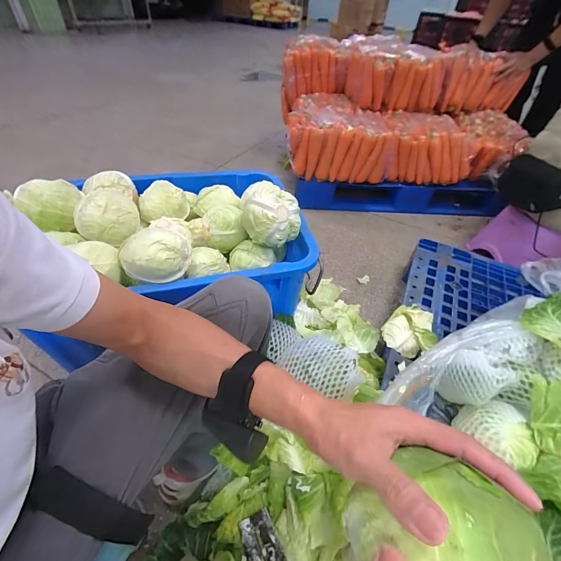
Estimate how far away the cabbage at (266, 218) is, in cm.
68.0
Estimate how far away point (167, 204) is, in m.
0.724
